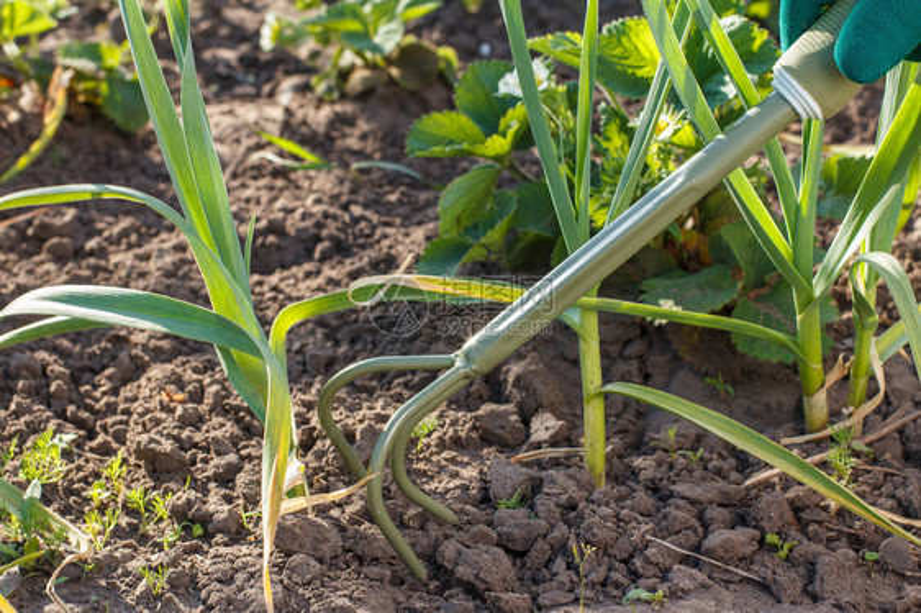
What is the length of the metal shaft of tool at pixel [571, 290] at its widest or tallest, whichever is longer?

~25.2 cm

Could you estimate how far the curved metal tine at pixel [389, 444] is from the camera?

~68.6 cm

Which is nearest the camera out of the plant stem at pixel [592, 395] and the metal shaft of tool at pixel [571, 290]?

The metal shaft of tool

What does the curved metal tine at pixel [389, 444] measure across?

~0.8 cm

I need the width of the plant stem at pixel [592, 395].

~1.0 cm

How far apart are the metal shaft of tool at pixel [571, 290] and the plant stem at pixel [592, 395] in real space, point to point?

~11.6 cm

